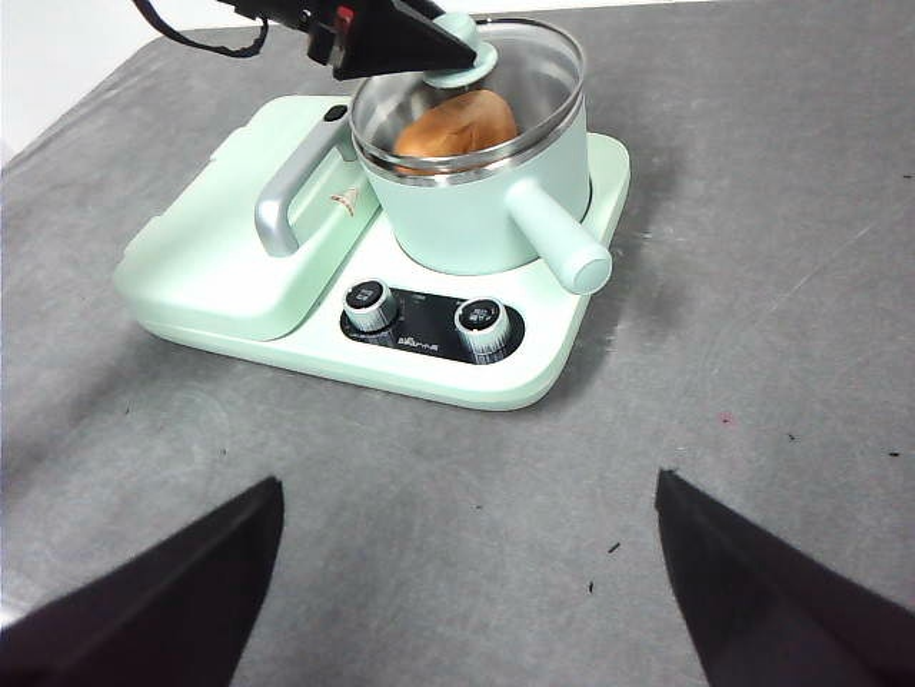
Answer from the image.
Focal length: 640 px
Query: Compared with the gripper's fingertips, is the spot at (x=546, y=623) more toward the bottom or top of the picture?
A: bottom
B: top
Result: A: bottom
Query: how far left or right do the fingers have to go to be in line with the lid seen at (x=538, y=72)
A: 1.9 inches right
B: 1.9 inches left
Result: A: 1.9 inches right
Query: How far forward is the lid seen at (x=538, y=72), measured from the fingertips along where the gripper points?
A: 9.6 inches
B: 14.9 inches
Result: B: 14.9 inches
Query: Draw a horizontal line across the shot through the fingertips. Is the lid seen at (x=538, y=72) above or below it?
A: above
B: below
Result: A: above
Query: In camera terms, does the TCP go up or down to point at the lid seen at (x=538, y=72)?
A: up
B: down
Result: A: up
